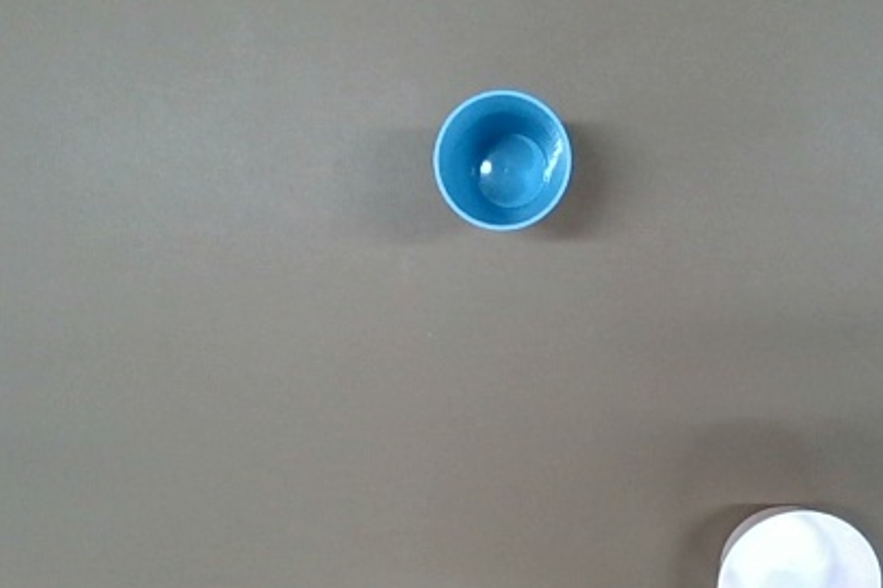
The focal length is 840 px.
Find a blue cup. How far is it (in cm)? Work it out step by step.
Position in the image: (503, 152)
Endpoints: (502, 91), (502, 230)
Apparent size = 230 - 91 = 139 px
Actual size ≈ 9.1 cm
Distance from the camera = focal length × actual size / apparent size = 840 × 9.1 / 139 = 55.0 cm
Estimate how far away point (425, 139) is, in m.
0.606
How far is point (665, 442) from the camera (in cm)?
63.6
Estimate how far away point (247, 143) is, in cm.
61.0
